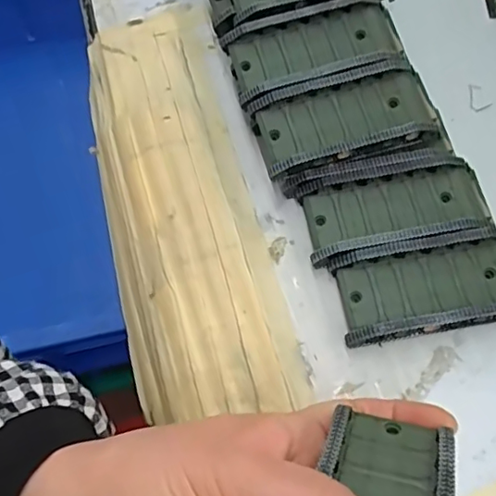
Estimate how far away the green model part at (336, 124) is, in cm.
30.5
